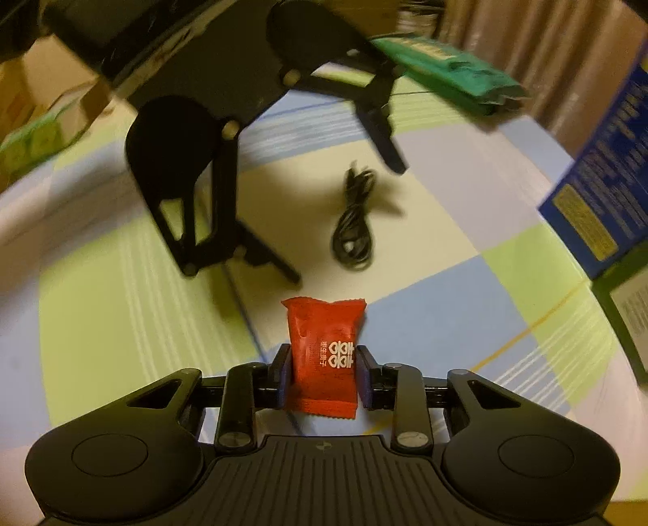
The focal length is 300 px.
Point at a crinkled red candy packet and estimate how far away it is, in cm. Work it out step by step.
Location: (324, 356)
Edges: (320, 416), (324, 301)
Size in pixels = sqrt((324 - 320)**2 + (416 - 301)**2) = 115 px
Real size ~ 5.2 cm
Distance from the camera = focal length * real size / size in pixels = 300 * 5.2 / 115 = 13.6 cm
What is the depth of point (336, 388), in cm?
12.1
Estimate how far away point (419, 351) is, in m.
0.153
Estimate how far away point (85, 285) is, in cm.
15.8
